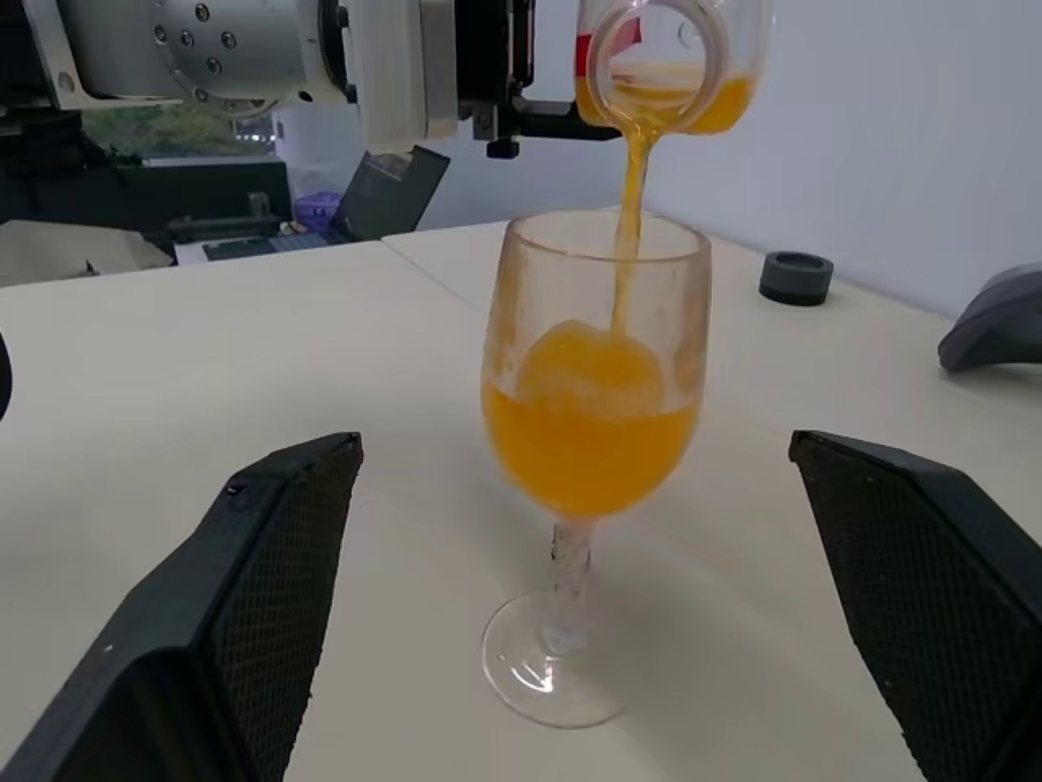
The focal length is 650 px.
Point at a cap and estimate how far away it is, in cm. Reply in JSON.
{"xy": [798, 277], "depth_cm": 58.6}
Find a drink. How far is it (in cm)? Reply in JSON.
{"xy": [588, 439], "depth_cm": 17.9}
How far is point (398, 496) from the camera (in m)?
0.34
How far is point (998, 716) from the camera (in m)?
0.06
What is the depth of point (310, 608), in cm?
7.9
